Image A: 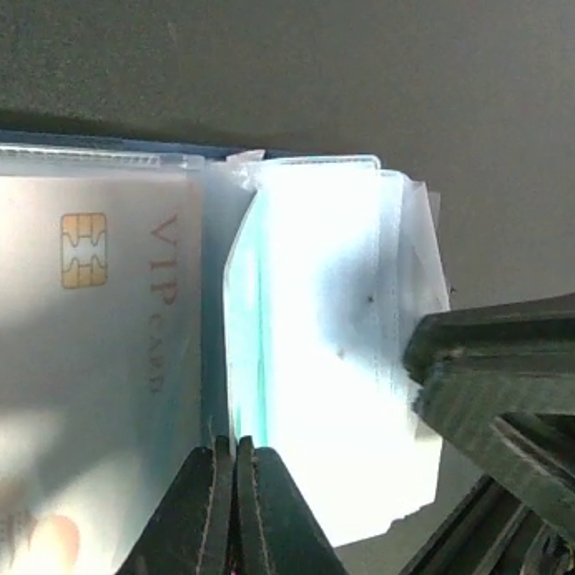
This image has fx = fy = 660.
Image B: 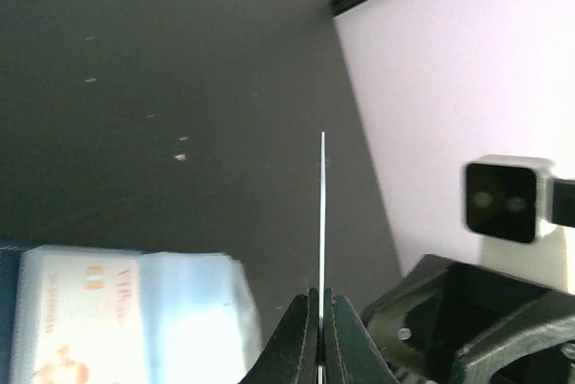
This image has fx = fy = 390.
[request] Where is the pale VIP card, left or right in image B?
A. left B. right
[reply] A. left
